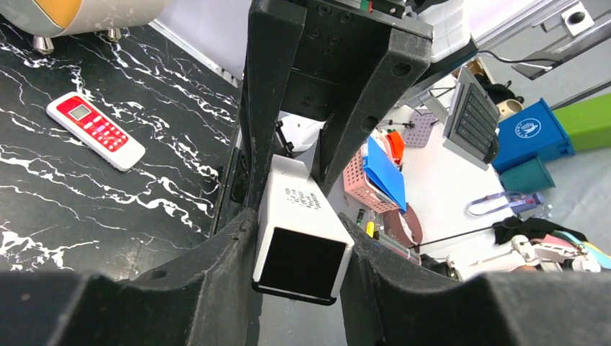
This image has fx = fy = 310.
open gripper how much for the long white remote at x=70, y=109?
5.4 cm

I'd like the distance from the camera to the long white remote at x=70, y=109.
44.4 cm

